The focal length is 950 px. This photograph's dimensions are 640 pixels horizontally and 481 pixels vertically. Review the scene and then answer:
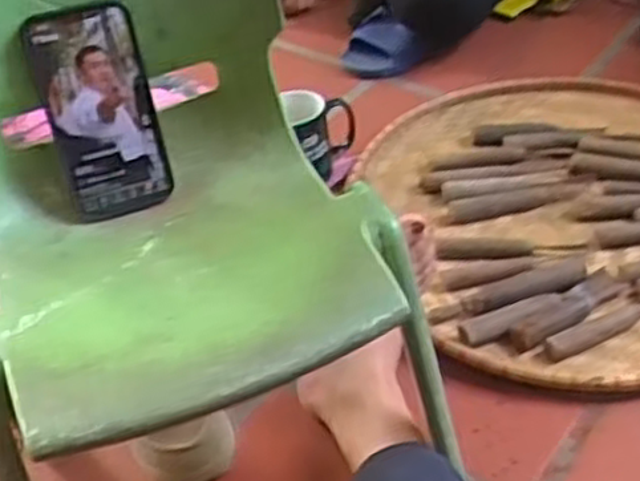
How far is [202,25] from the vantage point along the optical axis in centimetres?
73.0

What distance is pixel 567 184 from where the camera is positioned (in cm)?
103.1

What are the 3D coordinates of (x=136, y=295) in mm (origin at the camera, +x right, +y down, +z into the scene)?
(-128, 38, 664)

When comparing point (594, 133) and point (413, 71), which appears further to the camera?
point (413, 71)

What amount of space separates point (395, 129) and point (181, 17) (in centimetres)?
44.5

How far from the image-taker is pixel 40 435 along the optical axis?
22.66 inches

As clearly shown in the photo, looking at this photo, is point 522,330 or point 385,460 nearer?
point 385,460

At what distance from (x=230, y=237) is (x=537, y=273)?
0.369 m

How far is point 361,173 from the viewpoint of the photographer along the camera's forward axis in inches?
42.55

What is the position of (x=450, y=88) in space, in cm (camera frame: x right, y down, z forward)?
(16.2, -18.9, 116.9)

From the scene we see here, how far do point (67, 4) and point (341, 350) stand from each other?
1.046ft

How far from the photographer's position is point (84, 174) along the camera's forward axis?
738 mm

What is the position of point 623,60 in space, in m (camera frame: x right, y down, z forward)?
(0.387, -0.230, 1.192)

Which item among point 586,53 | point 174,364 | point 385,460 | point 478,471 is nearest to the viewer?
point 174,364

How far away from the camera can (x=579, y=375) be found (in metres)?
0.839

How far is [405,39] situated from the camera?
1.190 m

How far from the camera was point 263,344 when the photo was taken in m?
0.609

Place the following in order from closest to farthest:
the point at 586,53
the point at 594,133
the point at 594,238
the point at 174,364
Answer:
the point at 174,364
the point at 594,238
the point at 594,133
the point at 586,53

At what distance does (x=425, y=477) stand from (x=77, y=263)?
30.5 centimetres

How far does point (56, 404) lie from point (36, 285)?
11.7 centimetres

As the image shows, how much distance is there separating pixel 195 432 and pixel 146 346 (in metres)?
0.194

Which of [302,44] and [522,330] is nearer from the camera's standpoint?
[522,330]

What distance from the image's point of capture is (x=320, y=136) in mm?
1068
